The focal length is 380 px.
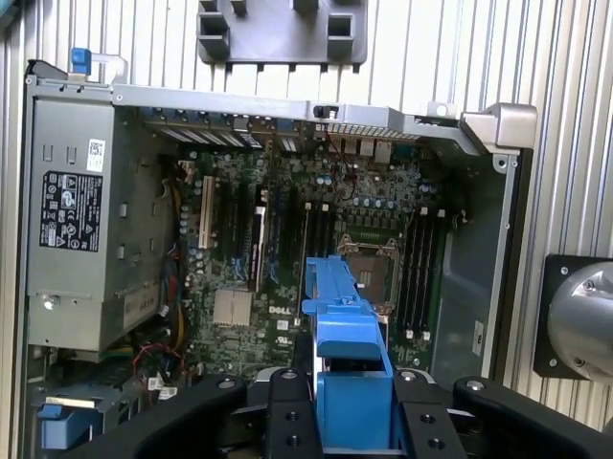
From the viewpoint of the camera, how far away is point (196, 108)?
30.4 cm

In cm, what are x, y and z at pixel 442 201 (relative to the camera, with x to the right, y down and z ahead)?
(16.4, -4.1, 45.8)

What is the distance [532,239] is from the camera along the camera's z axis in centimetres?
49.2

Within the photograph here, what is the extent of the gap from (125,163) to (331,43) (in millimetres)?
265

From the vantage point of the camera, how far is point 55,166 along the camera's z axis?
0.313 metres

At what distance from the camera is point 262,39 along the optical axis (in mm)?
464

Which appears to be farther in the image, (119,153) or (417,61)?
(417,61)

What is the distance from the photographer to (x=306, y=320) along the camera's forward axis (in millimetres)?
467

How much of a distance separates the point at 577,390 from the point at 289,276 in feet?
1.363

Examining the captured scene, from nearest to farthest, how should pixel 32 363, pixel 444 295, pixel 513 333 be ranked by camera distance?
1. pixel 32 363
2. pixel 444 295
3. pixel 513 333

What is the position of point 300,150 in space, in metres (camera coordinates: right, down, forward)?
(-0.007, -0.099, 0.444)

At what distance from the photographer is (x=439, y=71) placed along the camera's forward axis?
18.46 inches

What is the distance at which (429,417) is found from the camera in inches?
3.72

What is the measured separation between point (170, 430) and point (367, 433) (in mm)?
55

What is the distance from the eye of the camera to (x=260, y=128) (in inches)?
13.29

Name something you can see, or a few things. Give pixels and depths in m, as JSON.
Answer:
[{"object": "blue bracket", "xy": [344, 316], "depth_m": 0.128}, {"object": "motherboard", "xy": [287, 239], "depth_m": 0.462}]

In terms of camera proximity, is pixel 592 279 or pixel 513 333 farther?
pixel 513 333

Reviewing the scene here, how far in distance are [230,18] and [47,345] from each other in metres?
0.413
